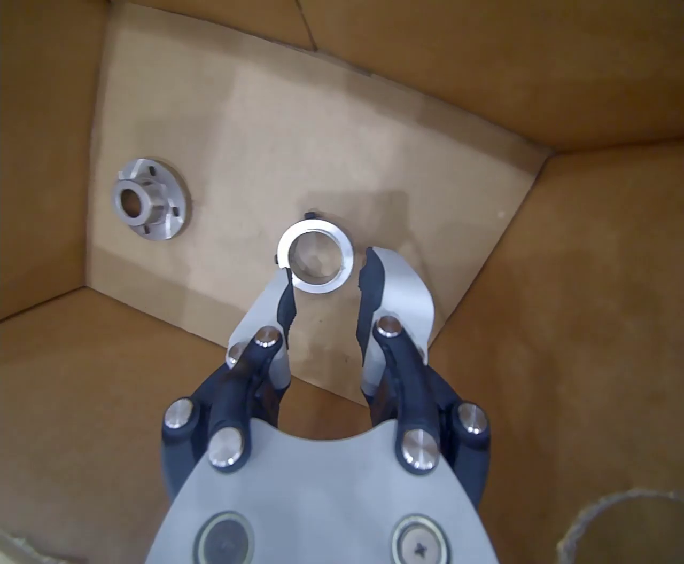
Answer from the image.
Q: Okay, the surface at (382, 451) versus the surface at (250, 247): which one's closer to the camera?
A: I'd say the surface at (382, 451).
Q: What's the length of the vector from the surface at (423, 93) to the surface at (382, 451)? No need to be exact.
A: The distance is about 17 centimetres.
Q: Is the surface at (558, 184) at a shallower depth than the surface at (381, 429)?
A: No
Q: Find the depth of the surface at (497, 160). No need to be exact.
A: I'd say 14 centimetres.
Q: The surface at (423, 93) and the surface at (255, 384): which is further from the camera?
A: The farther one is the surface at (423, 93).
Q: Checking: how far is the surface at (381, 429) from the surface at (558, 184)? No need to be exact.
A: Approximately 15 centimetres.
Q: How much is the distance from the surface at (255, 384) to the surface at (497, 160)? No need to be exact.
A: Just about 17 centimetres.
